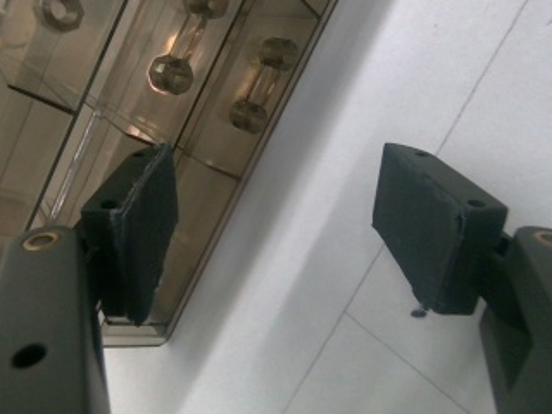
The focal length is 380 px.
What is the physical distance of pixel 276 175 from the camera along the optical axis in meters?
0.149

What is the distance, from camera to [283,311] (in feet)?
0.430

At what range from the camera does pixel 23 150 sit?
101 millimetres

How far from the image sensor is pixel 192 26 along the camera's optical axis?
0.115 m

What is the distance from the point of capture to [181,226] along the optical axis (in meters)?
0.144

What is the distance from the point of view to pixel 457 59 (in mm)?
112

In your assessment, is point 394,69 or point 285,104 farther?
point 285,104

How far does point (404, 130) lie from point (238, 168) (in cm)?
6.3

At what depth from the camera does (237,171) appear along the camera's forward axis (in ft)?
0.485

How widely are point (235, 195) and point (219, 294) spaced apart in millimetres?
41

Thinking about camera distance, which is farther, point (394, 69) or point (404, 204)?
point (394, 69)

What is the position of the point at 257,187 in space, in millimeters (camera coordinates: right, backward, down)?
(-8, -154, -8)

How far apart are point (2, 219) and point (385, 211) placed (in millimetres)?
110

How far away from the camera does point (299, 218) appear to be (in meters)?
0.137

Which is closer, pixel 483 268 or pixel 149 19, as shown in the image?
pixel 483 268

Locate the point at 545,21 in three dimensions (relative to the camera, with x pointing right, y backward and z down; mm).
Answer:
(69, -100, -48)

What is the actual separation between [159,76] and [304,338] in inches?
3.81
